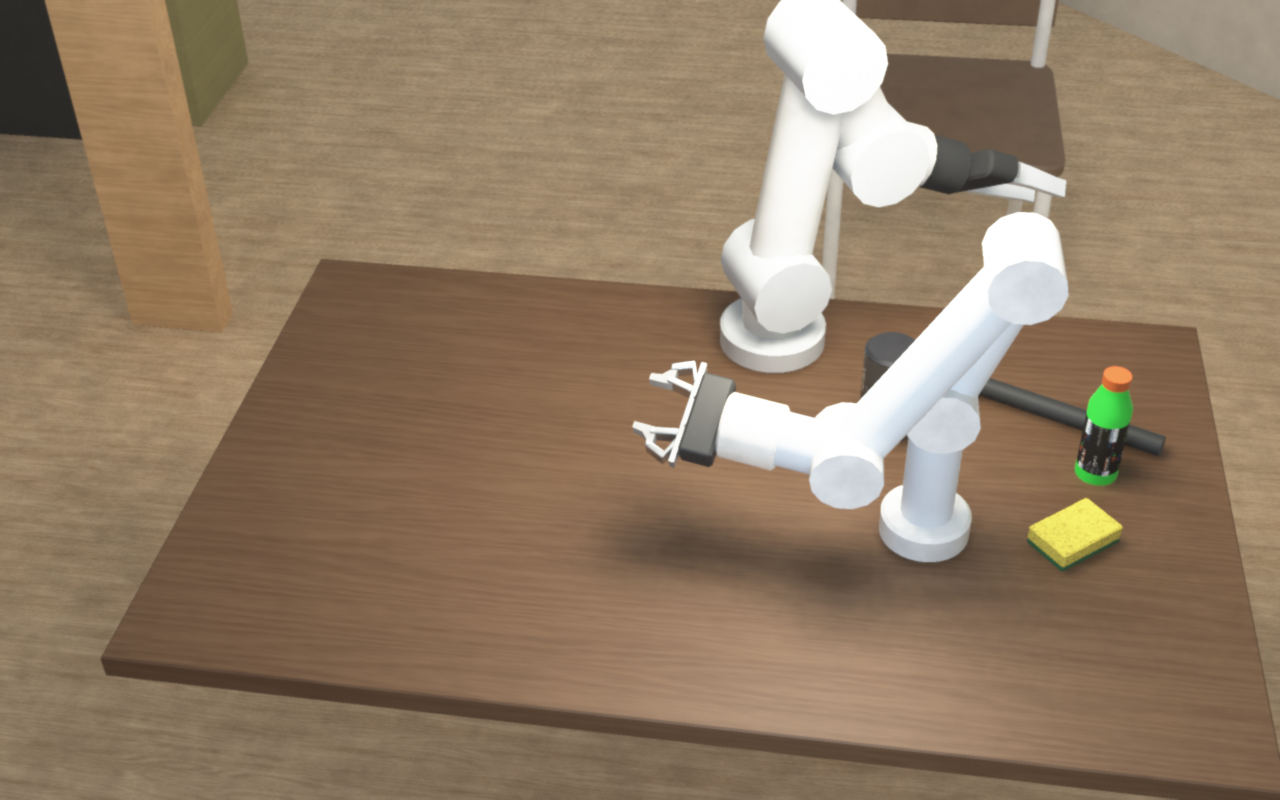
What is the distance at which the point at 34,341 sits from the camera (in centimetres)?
323.5

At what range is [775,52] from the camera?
1.785m

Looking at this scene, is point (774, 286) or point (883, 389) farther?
point (774, 286)

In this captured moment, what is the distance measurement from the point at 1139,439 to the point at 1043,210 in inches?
44.80

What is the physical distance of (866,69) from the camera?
174.7cm

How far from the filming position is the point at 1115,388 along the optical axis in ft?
5.665

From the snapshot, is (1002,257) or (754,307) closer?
(1002,257)

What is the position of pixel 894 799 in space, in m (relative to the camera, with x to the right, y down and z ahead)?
(0.376, 0.591, 2.331)

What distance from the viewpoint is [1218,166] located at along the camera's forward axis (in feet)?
12.151

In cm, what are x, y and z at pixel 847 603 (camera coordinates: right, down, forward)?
(21.9, 21.5, 166.8)

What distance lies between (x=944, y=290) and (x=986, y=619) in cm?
176.8

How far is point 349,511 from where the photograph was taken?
5.867ft

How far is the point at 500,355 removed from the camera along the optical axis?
2.009 meters

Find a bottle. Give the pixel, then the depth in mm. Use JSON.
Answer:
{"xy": [1105, 429], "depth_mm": 1753}

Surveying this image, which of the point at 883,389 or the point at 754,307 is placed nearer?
the point at 883,389

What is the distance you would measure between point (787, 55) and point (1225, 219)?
210.9 centimetres

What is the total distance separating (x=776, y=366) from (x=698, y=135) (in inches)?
78.03

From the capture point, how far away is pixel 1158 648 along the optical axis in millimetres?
1613
